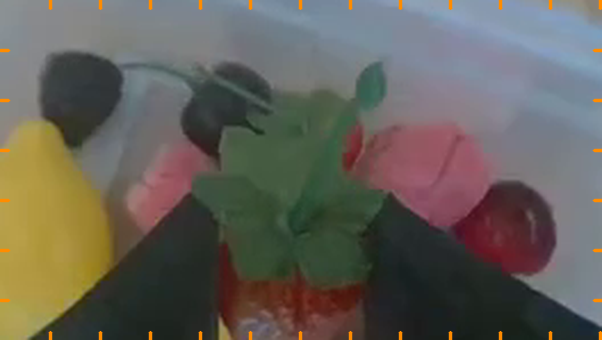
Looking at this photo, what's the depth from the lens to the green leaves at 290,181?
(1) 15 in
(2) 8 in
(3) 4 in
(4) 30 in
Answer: (3) 4 in
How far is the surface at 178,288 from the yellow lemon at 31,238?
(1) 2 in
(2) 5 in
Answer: (2) 5 in
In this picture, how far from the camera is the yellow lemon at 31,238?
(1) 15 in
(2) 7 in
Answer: (2) 7 in
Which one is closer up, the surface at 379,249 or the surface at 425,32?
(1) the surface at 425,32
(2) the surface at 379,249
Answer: (2) the surface at 379,249
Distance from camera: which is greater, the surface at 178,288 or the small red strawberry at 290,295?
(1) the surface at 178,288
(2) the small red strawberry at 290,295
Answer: (2) the small red strawberry at 290,295
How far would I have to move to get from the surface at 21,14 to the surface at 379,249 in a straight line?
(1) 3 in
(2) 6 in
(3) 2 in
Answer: (2) 6 in
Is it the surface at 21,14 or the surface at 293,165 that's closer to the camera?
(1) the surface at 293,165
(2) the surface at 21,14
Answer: (1) the surface at 293,165
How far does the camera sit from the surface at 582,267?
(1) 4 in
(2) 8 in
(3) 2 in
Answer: (2) 8 in
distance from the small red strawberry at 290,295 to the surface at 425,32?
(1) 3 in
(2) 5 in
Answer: (2) 5 in
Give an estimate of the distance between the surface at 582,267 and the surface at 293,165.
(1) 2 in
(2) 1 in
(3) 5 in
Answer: (3) 5 in
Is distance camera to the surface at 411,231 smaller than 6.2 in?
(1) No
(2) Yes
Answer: (2) Yes
